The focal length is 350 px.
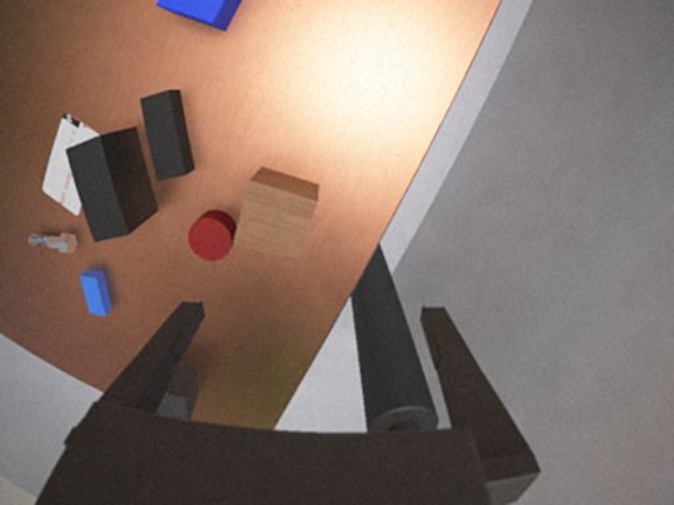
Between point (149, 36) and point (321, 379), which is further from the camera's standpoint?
point (321, 379)

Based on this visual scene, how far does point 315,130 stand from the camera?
0.830ft

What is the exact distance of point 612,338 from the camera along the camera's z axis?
295 mm

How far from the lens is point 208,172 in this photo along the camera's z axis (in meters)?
0.26

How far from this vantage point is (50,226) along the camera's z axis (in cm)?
27.4

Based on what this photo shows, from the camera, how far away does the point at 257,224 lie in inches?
9.18

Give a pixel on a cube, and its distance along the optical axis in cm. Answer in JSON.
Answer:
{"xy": [277, 213], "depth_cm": 23.1}

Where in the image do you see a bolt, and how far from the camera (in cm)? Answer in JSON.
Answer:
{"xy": [62, 242], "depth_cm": 26.2}

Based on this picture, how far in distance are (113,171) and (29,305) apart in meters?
0.28

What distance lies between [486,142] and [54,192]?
2.671 ft

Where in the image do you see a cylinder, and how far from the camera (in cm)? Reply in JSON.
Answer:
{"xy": [212, 234], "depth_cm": 26.3}

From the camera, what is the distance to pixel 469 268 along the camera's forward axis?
0.64 meters

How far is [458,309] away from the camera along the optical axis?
625 mm

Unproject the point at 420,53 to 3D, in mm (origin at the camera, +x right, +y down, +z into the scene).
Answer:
(63, -151, 228)

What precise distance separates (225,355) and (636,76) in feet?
2.20

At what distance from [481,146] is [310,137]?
2.108 feet

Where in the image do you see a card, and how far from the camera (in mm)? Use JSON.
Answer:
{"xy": [58, 163], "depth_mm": 247}

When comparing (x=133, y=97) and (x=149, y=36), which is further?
(x=133, y=97)

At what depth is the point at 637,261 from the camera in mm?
293

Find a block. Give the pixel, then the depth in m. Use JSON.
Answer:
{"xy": [167, 134], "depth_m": 0.227}

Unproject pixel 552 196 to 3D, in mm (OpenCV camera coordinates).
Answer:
(342, -89, 475)

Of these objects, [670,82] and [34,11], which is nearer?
[34,11]
